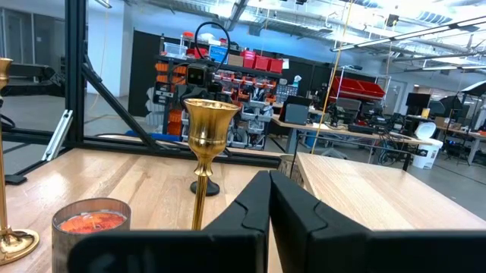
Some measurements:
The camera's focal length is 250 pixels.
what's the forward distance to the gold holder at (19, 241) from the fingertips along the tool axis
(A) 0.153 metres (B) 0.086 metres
A

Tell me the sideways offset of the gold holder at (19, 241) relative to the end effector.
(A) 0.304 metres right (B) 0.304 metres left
B

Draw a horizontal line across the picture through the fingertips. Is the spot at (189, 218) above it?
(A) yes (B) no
B

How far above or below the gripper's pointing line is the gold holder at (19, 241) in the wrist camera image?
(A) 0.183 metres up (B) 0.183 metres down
B

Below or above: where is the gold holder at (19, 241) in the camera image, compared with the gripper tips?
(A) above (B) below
B

